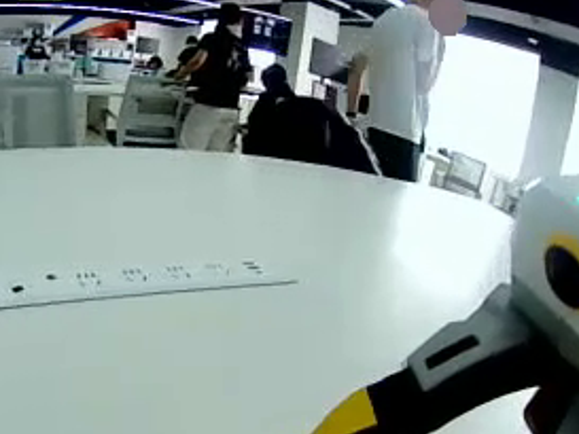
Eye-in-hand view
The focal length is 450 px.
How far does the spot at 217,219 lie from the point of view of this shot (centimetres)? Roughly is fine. Looks like 58 centimeters.
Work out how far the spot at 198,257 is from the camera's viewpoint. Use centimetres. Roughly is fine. Approximately 45 centimeters.
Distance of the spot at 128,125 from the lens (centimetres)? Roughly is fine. It's roughly 287 centimeters from the lens.
